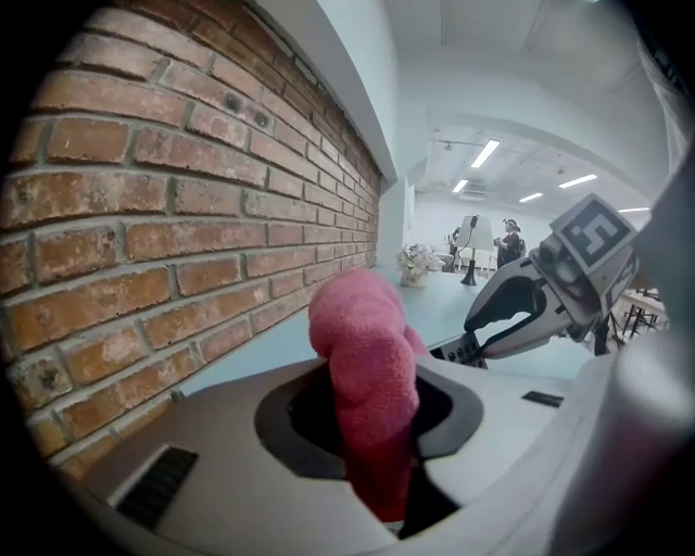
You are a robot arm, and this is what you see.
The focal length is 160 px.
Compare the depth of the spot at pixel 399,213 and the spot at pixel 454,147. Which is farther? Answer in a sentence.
The spot at pixel 454,147 is further away.

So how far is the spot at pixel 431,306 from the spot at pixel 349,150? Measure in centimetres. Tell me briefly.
About 68.7cm.

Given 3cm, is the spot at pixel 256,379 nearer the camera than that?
Nope

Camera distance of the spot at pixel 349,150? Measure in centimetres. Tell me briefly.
58.9cm.

